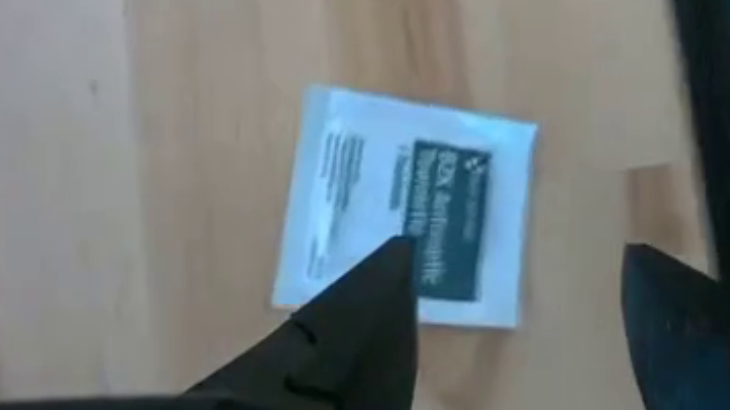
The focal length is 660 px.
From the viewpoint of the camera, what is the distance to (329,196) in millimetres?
157

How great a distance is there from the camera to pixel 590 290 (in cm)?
16.5

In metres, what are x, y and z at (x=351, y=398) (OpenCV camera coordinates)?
(-0.001, 0.019, 0.067)

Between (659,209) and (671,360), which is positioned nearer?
(671,360)

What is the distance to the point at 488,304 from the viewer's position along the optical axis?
16.1cm

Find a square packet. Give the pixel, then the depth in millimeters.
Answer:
[406,202], 159 millimeters

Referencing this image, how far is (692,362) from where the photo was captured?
0.077 metres

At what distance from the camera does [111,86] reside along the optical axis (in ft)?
0.500

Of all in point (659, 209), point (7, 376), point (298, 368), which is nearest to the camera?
point (298, 368)

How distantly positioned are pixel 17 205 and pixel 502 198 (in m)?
0.106

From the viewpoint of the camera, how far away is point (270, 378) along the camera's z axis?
6.6 centimetres

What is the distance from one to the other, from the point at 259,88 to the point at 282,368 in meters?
0.100

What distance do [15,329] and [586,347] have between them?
12.8 cm

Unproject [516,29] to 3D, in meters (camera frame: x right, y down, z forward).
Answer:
(0.039, -0.046, 0.166)

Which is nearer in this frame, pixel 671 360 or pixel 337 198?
pixel 671 360

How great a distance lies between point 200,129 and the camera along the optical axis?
0.506ft

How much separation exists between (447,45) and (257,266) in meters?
0.070

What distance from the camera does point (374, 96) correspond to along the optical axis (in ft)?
0.521
